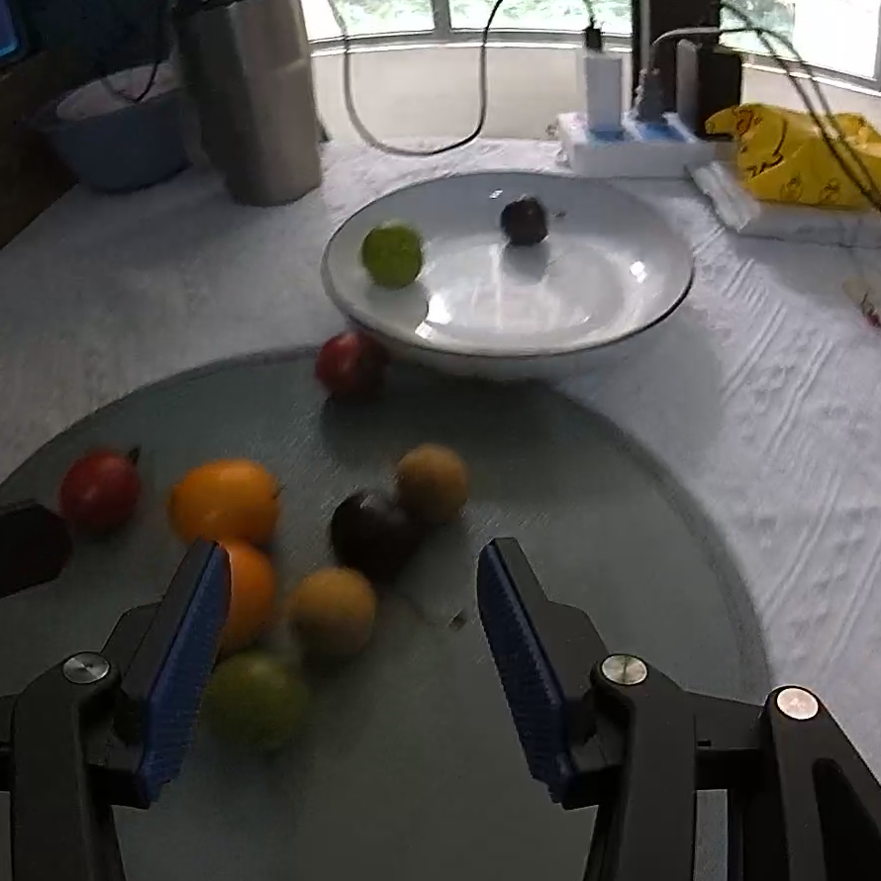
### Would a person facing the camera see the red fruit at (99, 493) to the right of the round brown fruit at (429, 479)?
yes

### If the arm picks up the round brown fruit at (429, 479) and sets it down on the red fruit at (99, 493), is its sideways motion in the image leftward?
yes

